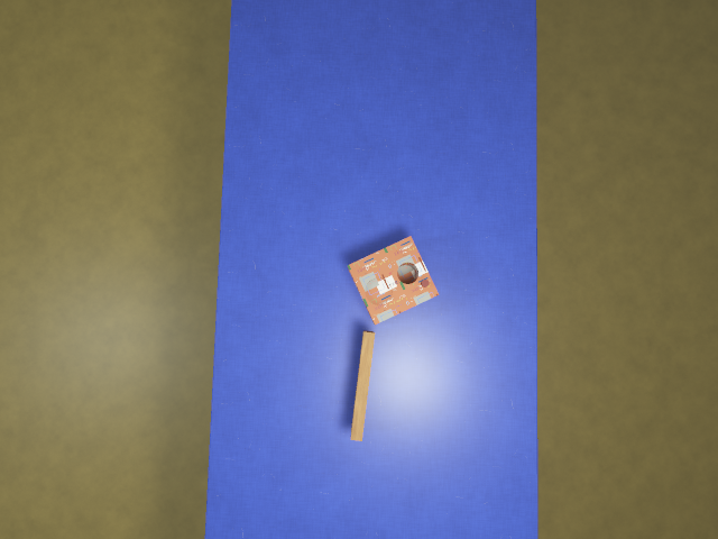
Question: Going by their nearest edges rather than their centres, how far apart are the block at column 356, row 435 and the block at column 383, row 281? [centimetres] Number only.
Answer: 1.5

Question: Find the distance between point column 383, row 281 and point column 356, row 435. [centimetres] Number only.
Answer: 29.3

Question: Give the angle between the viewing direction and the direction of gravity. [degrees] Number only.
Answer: 5

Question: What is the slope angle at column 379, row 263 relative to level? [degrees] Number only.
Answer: 0

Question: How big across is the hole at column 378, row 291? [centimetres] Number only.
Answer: 5.3

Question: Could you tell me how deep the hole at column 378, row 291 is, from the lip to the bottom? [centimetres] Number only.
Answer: 0.8

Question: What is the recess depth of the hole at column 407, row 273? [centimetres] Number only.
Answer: 5.6

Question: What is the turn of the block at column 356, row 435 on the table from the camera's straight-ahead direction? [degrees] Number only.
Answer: 8

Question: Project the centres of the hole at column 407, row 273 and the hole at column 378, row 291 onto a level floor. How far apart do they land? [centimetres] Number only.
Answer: 6.7

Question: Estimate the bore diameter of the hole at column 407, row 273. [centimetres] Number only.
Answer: 4.2

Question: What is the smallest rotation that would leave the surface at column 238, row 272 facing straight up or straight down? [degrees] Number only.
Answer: 0

